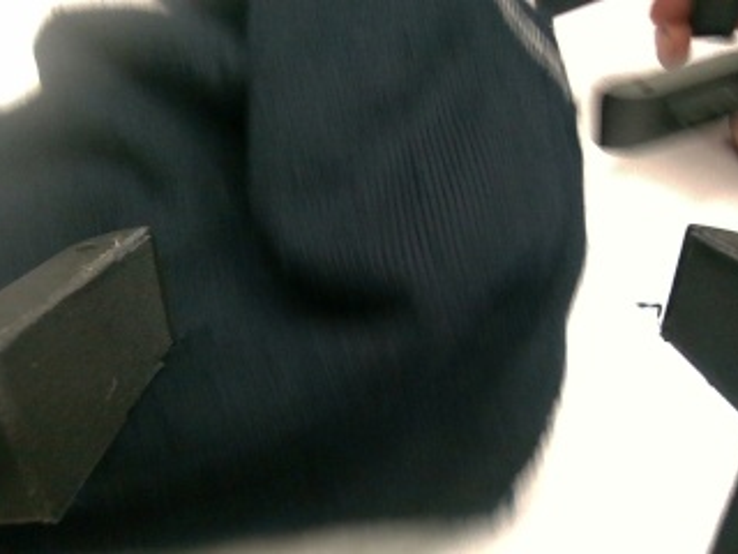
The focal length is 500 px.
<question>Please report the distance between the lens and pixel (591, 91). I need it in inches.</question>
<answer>~9.5 in</answer>
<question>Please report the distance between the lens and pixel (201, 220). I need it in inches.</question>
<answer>~4.8 in</answer>
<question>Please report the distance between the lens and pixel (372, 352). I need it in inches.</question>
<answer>~4.8 in</answer>
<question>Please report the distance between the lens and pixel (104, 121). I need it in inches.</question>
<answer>~5.1 in</answer>
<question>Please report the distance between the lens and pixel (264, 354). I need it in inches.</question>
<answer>~4.4 in</answer>
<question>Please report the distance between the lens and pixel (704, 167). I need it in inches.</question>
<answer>~8.8 in</answer>
